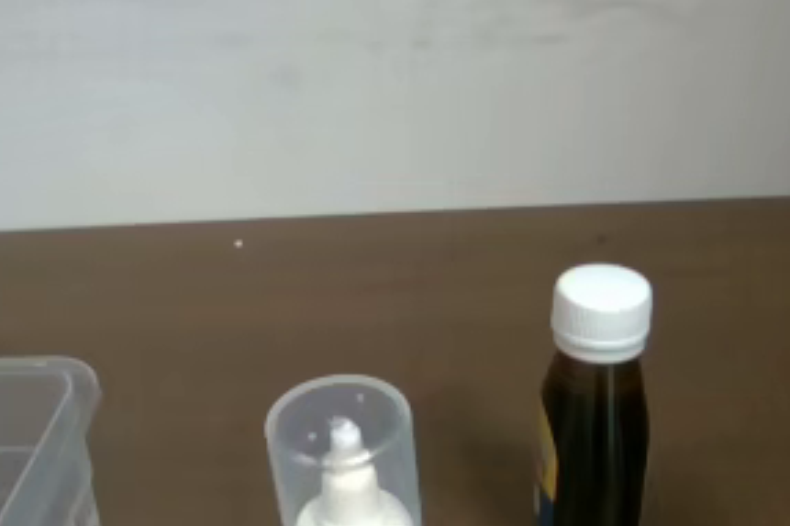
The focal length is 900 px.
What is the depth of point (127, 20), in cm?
58.0
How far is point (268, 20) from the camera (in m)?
0.575
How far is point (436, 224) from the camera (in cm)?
60.7
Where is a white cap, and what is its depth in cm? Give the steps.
Position in the image: (604, 301)
Opposite edges: (601, 265), (601, 362)
Size in pixels = 362 - 265 = 97 px
True size ~ 3.2 cm
Depth = focal length * true size / size in pixels = 900 * 3.2 / 97 = 29.7 cm
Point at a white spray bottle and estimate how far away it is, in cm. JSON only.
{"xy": [339, 422], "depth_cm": 18.3}
